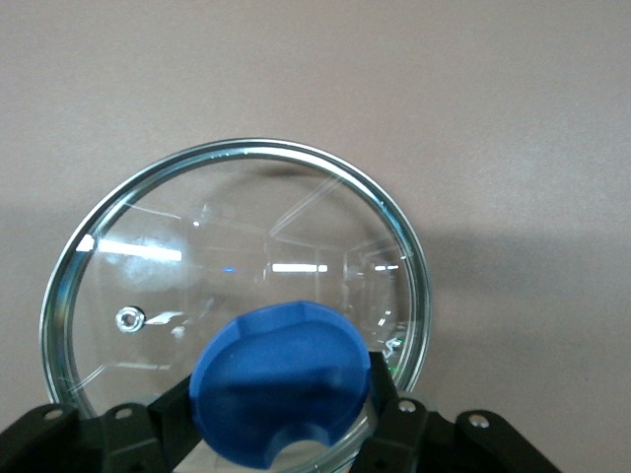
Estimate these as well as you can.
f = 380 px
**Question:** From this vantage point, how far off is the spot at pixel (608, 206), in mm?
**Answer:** ~208 mm.

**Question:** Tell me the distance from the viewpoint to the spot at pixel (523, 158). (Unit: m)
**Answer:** ~0.206 m.

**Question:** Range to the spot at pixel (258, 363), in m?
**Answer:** ~0.120 m.

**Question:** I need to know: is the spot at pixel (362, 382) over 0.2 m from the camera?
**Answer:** No.

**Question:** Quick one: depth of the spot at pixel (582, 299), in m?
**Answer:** ~0.212 m.

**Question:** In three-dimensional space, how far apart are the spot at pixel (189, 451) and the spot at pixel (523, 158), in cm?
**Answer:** ~20.6 cm.

